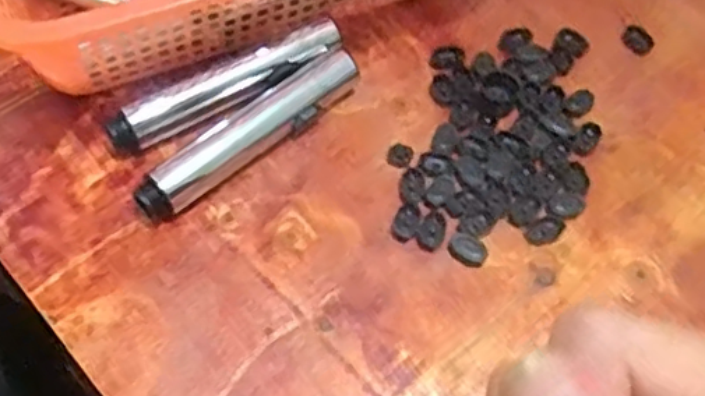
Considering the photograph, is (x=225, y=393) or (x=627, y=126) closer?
(x=225, y=393)

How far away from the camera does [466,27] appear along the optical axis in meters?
0.510

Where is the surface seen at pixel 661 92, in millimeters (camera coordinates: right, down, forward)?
(194, -66, 494)

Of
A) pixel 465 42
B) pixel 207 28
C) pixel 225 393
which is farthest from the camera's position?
pixel 465 42

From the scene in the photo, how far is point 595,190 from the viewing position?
453 millimetres

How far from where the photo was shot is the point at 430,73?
0.492m

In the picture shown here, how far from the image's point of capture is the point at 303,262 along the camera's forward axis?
16.72 inches

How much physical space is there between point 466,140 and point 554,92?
6.8 centimetres

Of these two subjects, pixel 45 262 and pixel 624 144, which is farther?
pixel 624 144

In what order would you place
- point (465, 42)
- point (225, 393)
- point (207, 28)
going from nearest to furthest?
point (225, 393)
point (207, 28)
point (465, 42)

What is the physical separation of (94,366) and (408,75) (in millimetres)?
253

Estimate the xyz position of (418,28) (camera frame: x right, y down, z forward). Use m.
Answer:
(0.043, -0.111, 0.509)

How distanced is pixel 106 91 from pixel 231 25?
0.282 ft

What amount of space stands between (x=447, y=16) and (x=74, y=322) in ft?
0.983

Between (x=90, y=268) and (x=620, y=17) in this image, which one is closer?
(x=90, y=268)

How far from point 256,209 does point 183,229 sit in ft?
0.137

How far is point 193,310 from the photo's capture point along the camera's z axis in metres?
0.407

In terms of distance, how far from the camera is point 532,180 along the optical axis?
17.86 inches

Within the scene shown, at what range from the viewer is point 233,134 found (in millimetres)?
437

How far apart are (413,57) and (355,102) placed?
0.052 metres

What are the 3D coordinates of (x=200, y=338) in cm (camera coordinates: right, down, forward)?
(-7.9, 7.3, 40.1)

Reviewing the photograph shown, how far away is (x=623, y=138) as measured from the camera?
472 millimetres

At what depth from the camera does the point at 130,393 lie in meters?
0.379
